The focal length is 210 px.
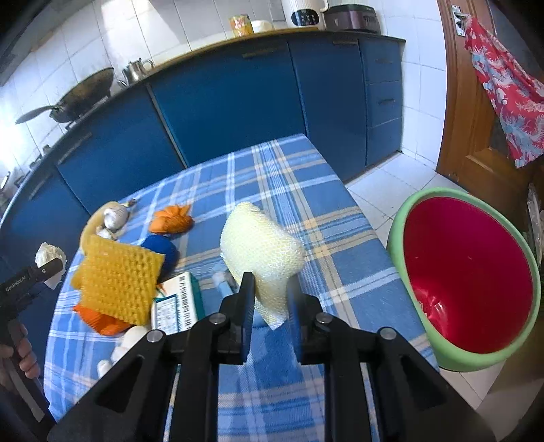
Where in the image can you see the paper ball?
(49, 253)

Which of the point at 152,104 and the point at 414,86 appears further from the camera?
the point at 414,86

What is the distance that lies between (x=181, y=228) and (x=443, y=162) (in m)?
1.356

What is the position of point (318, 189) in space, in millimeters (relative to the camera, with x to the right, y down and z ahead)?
(60, -44, 252)

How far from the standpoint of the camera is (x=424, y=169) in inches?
39.72

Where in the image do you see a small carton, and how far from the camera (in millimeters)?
(177, 303), 165 millimeters

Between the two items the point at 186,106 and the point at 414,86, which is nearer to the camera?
the point at 186,106

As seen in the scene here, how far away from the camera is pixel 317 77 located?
0.625 meters

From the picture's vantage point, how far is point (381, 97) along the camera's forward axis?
821 millimetres

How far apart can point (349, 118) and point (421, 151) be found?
0.634 m

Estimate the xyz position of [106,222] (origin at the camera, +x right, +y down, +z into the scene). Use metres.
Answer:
(-0.313, -0.004, 0.307)

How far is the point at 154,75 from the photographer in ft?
1.301

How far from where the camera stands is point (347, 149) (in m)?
0.921

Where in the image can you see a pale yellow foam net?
(260, 245)

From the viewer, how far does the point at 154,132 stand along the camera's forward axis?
0.499 metres

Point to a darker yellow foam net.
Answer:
[119, 282]

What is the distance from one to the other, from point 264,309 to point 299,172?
0.211 metres

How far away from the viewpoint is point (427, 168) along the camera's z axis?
1.008 metres

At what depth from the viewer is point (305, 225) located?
21.9 centimetres

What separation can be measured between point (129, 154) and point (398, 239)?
67.0cm

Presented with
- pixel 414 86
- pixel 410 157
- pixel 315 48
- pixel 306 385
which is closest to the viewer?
pixel 306 385
